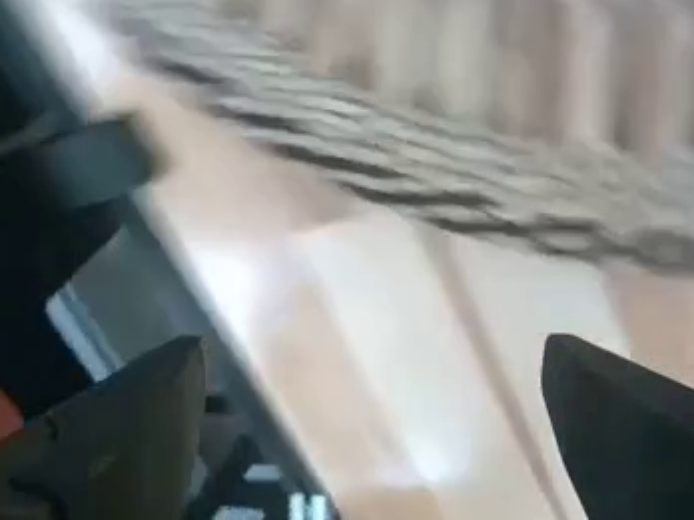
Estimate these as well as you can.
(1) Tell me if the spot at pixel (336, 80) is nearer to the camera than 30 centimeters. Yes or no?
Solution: yes
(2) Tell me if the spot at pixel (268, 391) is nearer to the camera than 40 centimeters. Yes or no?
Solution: yes
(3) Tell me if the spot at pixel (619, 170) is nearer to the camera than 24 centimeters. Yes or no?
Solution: yes
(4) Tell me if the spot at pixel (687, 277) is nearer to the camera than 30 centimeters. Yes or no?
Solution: yes
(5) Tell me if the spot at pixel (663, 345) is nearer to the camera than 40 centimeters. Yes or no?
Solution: yes
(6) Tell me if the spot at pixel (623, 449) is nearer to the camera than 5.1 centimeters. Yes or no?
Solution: no
